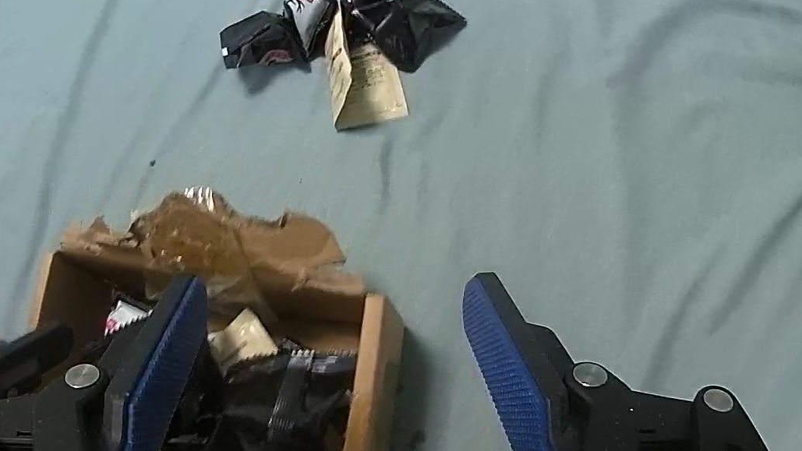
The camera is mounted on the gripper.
<question>After spinning the image half a turn, is the black snack packet at (263,38) on the left-hand side?</question>
<answer>no</answer>
<question>Hit the black snack packet at (263,38) sideways toward the farthest side edge of the frame. Which way is that, right or left?</question>
<answer>right</answer>
